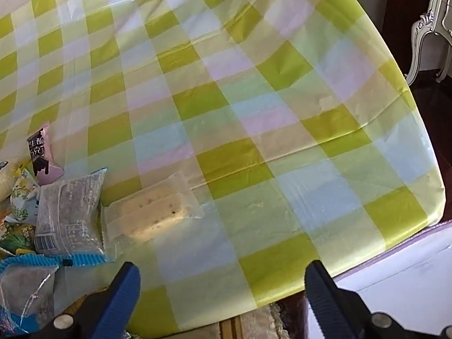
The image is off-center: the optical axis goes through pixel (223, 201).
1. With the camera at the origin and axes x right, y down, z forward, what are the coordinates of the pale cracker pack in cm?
(-5.8, 1.5, 20.8)
